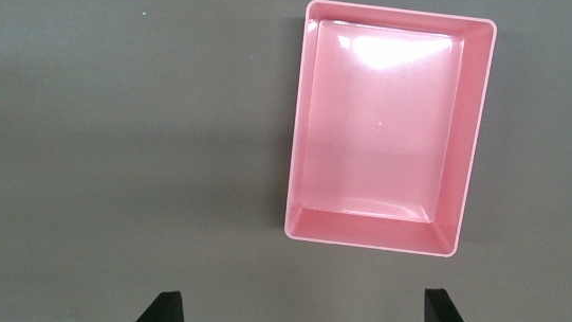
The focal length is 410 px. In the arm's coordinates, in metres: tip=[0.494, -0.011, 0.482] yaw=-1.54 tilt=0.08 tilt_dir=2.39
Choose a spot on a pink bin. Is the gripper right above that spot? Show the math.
Pink bin: at (471, 137)
Spot straight below the gripper: (339, 132)
Offset right in the image ≈ 0.179 m
Offset up in the image ≈ 0.004 m
Image right, in the arm's axes = (cos(yaw), sin(yaw)) = (cos(-1.54), sin(-1.54)) = (0.031, -1.000)
Image up, in the arm's axes = (-sin(yaw), cos(yaw)) = (1.000, 0.031)
Move = offset right * image right + offset up * image up = 0.179 * (0.031, -1.000) + 0.004 * (1.000, 0.031) = (0.010, -0.179) m
New position = tip + move = (0.494, -0.011) + (0.010, -0.179) = (0.504, -0.190) m
Distance to move = sqrt(0.010^2 + (-0.179)^2) = 0.179 m
Lined up (within 0.02 m)? 0.179 >= 0.02, so no
